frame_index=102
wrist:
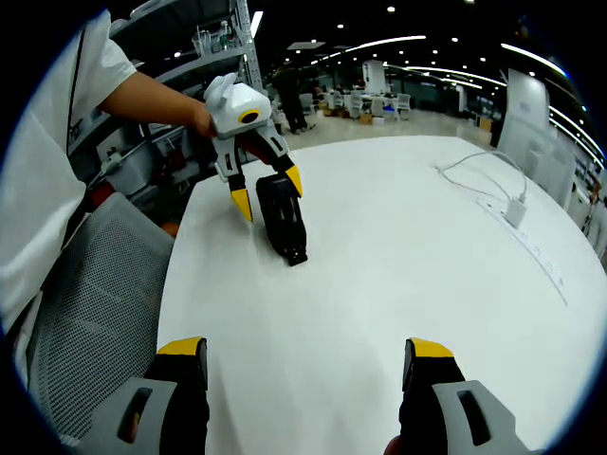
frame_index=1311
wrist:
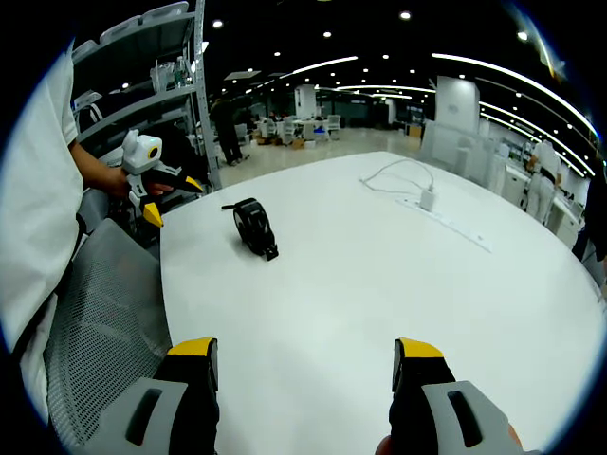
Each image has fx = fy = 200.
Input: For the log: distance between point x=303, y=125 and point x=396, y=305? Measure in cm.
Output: 412 cm
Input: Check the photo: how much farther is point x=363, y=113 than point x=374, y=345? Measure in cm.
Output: 451 cm
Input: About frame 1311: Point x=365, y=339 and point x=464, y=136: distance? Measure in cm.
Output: 115 cm
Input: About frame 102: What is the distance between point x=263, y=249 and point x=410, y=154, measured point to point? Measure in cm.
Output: 43 cm
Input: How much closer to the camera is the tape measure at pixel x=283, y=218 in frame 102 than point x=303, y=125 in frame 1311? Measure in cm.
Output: 334 cm
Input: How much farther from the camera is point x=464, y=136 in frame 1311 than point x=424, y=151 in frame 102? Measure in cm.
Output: 26 cm
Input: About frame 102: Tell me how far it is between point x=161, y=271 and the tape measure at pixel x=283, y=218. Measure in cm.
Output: 25 cm
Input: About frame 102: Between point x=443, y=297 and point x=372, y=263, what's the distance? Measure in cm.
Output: 9 cm
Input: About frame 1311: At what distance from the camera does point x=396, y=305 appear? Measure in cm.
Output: 23 cm
